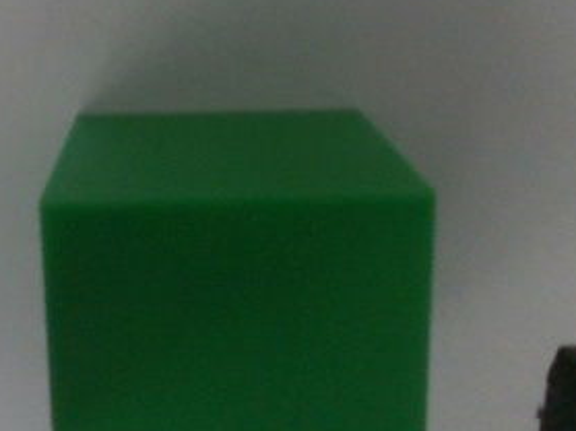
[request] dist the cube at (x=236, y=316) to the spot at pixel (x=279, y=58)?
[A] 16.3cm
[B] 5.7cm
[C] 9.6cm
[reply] B
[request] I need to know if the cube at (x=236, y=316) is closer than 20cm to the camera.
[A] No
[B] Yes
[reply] B
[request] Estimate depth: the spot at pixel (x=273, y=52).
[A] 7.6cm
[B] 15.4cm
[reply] B
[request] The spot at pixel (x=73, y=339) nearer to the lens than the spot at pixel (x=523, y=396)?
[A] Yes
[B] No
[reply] A
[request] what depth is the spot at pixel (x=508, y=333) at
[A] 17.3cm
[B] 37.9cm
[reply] A
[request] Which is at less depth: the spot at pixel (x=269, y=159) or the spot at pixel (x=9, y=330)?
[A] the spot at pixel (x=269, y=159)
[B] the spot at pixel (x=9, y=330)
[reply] A
